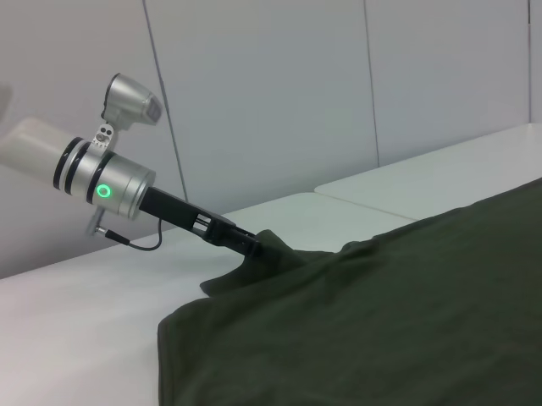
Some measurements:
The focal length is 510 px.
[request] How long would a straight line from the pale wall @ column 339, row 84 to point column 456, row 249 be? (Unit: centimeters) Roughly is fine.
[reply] Measured in 3D, the distance from the pale wall @ column 339, row 84 to point column 456, row 249 is 47 centimeters.
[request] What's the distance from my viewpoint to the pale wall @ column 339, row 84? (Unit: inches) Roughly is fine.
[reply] Seen from the camera, the pale wall @ column 339, row 84 lies at a depth of 37 inches.
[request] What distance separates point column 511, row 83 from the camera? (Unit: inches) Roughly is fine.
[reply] Point column 511, row 83 has a depth from the camera of 44 inches.
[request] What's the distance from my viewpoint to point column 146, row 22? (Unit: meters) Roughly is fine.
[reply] From where the picture was taken, point column 146, row 22 is about 0.77 meters away.
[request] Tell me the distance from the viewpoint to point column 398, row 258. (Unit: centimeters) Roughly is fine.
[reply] From the lens, point column 398, row 258 is about 57 centimeters away.
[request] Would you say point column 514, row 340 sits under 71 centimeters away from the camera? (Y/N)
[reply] Y
